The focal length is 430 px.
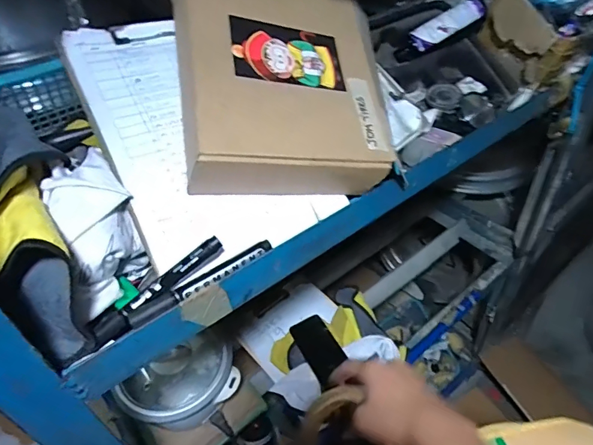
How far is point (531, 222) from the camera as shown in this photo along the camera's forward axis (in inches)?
43.29

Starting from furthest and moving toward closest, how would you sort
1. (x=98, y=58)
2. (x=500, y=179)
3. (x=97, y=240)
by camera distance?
(x=500, y=179), (x=98, y=58), (x=97, y=240)

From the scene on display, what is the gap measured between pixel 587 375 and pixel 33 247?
84.61 inches

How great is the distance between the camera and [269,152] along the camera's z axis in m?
0.41

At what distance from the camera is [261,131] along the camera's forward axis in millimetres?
417

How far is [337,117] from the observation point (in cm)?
45.3

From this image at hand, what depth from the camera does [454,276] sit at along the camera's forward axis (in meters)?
1.84

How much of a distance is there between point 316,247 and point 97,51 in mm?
315

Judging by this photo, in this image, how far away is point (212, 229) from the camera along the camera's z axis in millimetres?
445

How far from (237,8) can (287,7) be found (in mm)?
62

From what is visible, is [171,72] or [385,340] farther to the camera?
[385,340]

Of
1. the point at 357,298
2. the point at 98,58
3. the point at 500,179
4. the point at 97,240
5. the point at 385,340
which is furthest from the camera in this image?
the point at 500,179

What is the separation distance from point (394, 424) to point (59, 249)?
32.2cm

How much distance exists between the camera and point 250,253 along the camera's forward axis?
0.43 meters

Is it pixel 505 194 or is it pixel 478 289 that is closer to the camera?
pixel 478 289

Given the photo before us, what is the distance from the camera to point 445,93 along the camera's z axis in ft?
2.25

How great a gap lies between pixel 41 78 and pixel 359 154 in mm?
351

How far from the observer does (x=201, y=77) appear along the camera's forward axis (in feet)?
1.34

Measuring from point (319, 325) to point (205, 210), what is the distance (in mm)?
593

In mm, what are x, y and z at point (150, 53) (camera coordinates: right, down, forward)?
(-164, -192, 497)

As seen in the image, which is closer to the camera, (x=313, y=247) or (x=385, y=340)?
(x=313, y=247)

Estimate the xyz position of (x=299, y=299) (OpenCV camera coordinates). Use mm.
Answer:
(9, 189, 1051)

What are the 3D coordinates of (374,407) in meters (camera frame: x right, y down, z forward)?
(0.076, 0.180, 0.414)
